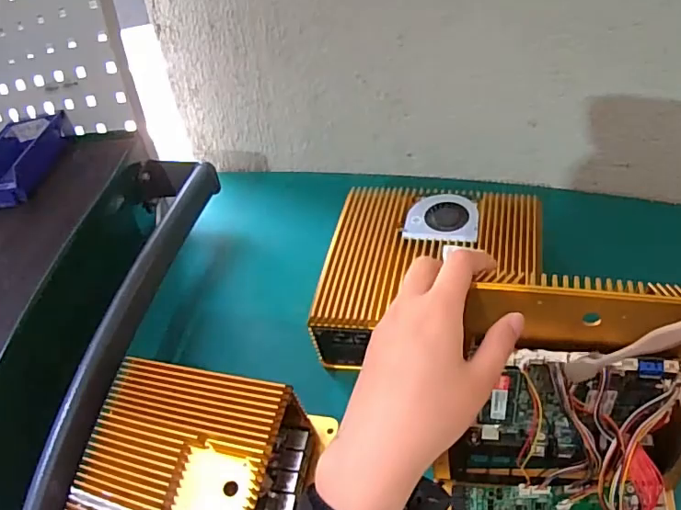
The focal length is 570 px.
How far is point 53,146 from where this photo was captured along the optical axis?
0.608 m

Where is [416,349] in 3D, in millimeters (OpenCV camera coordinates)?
(37, 46, 273)

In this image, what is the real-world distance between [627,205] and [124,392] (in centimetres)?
56.0

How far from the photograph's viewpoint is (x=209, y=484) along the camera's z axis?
37.2 cm

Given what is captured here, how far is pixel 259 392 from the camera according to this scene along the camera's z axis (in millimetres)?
403

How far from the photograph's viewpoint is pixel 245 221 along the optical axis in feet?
2.119

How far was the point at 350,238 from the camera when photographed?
49.6cm

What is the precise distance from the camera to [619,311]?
309 mm

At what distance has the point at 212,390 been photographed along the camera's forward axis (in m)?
0.411

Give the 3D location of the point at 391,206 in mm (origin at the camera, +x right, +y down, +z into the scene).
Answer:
(45, -43, 515)

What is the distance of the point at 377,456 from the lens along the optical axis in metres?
0.252

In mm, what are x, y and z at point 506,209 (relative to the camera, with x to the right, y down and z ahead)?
(147, -42, 494)

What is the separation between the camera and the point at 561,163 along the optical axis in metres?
0.587
